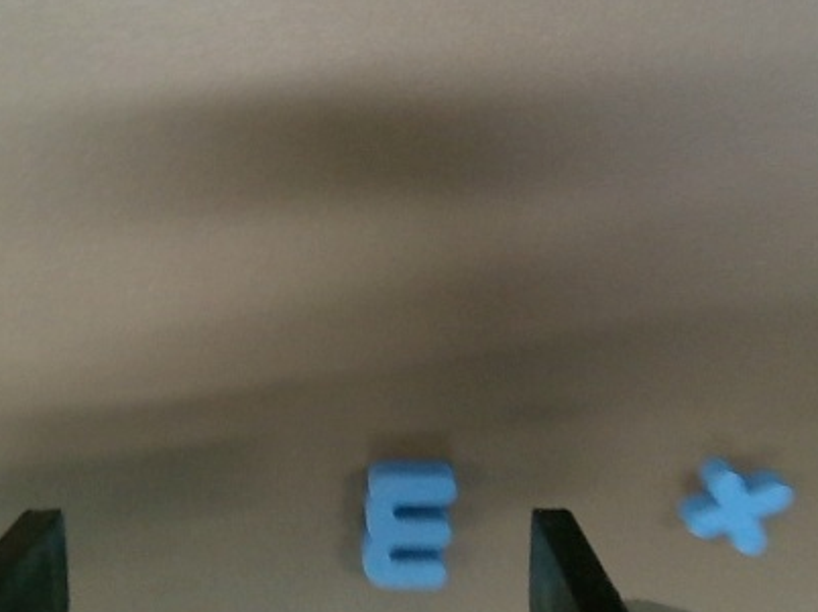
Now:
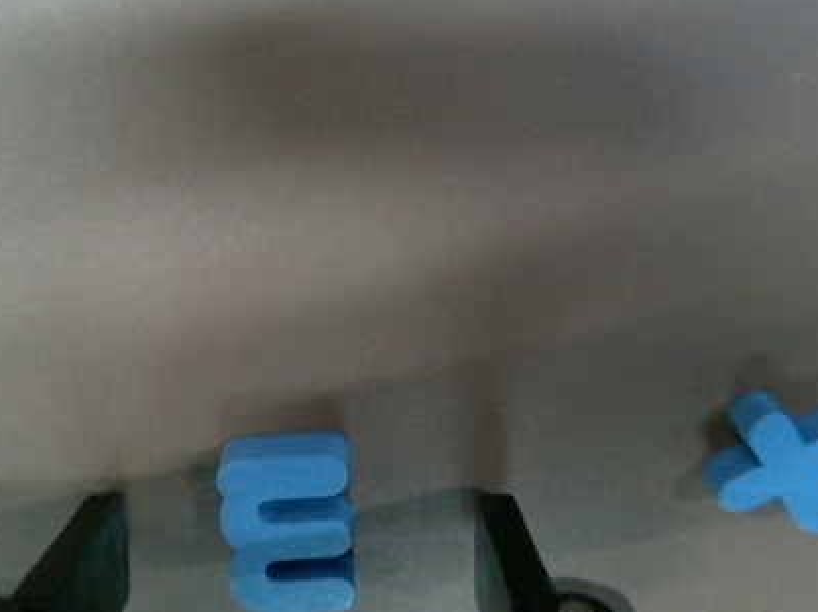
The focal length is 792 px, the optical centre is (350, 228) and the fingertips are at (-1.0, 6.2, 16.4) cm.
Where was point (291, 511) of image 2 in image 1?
[415, 515]
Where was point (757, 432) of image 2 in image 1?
[718, 484]
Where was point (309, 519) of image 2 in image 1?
[425, 521]
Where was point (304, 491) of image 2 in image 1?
[427, 501]
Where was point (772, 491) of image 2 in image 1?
[724, 525]
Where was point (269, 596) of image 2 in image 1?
[387, 572]
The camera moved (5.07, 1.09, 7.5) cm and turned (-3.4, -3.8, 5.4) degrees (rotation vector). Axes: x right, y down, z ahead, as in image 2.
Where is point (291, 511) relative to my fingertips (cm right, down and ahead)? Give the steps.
Match in image 1: (415, 515)
Lens distortion: small
With the camera's turn undone = (415, 515) rotated by (3.4, 3.8, -5.4) degrees = (491, 455)
Parallax in x = 491 - 291 = 200 px
Pixels from centre = 491 - 350 = 141 px
Depth = (focal length × move right - pixels from centre × move ahead) / parallax = (792 × 5.07 - 141 × 7.5) / 200 = (4015.44 - 1057.5) / 200 = 2957.94 / 200 = 14.8 cm
Right of the camera = (x - centre x) × depth / focal length = (291 - 350) × 14.8 / 792 = -1.1 cm
Down from the camera = (y - centre y) × depth / focal length = (511 - 228) × 14.8 / 792 = 5.3 cm
Offset = (right, down, depth) - fingertips = (-1.1, 5.3, 14.8) - (-1.0, 6.2, 16.4) = (-0.1, -0.9, -1.6) cm
If I closed now, would that point be between the fingertips? maybe
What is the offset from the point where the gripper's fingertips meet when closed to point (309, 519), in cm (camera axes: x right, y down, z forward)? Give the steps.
Match in image 1: (425, 521)
Lens distortion: small
With the camera's turn undone = (425, 521) rotated by (3.4, 3.8, -5.4) degrees = (501, 461)
Parallax in x = 501 - 309 = 192 px
Pixels from centre = 501 - 350 = 151 px
Depth = (focal length × move right - pixels from centre × move ahead) / parallax = (792 × 5.07 - 151 × 7.5) / 192 = (4015.44 - 1132.5) / 192 = 2882.94 / 192 = 15.0 cm
Right of the camera = (x - centre x) × depth / focal length = (309 - 350) × 15.0 / 792 = -0.8 cm
Down from the camera = (y - centre y) × depth / focal length = (519 - 228) × 15.0 / 792 = 5.5 cm
Offset = (right, down, depth) - fingertips = (-0.8, 5.5, 15.0) - (-1.0, 6.2, 16.4) = (0.2, -0.7, -1.4) cm
If I closed now, would that point be between the fingertips? yes
